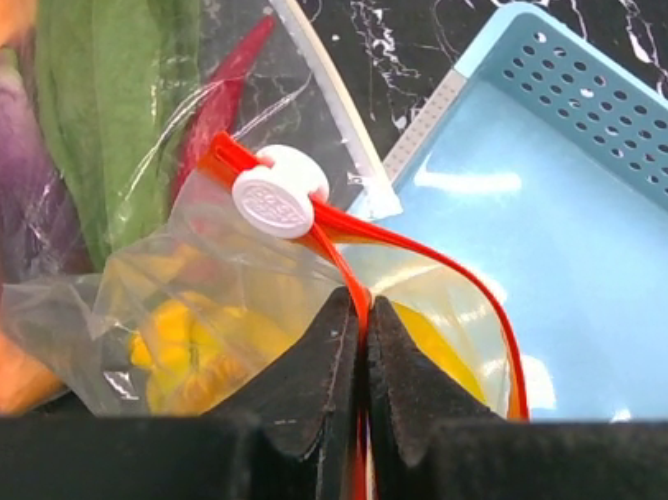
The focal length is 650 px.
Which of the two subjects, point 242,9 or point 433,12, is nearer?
point 242,9

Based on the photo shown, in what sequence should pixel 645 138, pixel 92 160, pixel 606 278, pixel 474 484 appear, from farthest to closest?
pixel 606 278, pixel 645 138, pixel 92 160, pixel 474 484

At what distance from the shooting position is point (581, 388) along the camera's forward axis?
15.88 inches

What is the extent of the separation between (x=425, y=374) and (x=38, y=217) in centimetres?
28.7

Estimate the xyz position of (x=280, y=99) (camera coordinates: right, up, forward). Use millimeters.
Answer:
(-29, 84, 357)

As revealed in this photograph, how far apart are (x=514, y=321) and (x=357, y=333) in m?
0.309

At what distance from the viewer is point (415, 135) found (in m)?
0.336

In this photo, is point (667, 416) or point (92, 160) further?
point (667, 416)

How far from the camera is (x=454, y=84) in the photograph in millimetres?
343

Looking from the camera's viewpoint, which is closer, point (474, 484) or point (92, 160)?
point (474, 484)

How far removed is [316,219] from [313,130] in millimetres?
230

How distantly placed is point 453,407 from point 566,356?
35.4 cm

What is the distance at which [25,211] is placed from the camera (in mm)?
330

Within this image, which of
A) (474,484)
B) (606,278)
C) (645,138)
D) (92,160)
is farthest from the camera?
(606,278)

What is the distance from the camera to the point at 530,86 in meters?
0.411

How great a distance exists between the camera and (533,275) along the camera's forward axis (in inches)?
16.30

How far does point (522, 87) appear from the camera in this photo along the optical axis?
0.417 meters

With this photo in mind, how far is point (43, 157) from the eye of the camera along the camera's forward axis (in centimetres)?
35.0

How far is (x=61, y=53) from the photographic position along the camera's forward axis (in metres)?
0.357

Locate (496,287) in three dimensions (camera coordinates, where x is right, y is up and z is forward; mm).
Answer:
(104, -24, 410)

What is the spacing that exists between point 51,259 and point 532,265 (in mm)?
283

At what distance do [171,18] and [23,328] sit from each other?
18.1 centimetres

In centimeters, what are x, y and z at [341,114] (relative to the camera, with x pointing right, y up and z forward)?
(0.4, 7.2, 34.1)
